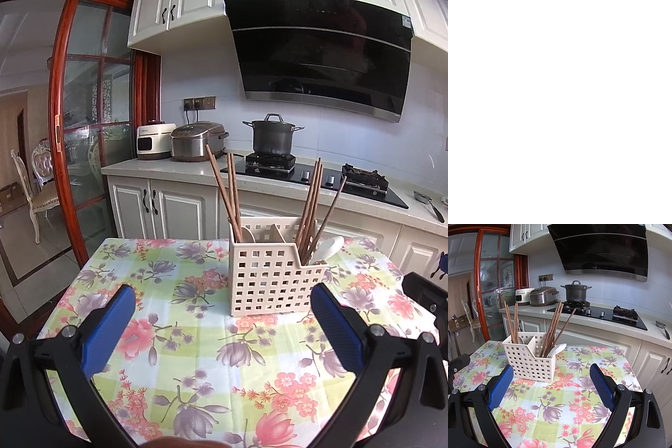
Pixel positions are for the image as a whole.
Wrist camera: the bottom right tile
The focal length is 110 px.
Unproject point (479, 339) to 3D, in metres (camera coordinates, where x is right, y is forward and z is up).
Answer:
(-2.126, 2.232, -0.071)

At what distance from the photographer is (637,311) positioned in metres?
0.898

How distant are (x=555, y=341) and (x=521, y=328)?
90.1 centimetres

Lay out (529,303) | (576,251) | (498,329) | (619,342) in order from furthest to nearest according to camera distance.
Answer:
(498,329)
(529,303)
(576,251)
(619,342)

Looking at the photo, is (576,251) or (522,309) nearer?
(576,251)

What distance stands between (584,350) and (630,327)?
1.121 ft

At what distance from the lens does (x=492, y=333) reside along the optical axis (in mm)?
1352

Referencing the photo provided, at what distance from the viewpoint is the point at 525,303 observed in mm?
1251

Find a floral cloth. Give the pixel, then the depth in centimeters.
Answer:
[551,406], 24.8 centimeters

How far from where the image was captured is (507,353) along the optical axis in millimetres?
292

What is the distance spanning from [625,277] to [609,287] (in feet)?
0.762

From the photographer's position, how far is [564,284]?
124.6 cm

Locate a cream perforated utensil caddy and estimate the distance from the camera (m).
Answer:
(530, 361), 0.295 m

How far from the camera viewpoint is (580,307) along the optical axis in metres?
0.880

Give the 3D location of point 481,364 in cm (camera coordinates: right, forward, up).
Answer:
(-36.7, 38.5, -13.4)

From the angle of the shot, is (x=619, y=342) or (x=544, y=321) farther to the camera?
(x=544, y=321)

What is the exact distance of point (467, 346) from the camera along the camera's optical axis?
1883 mm

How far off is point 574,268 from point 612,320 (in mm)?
738

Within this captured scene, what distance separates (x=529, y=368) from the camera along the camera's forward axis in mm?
308
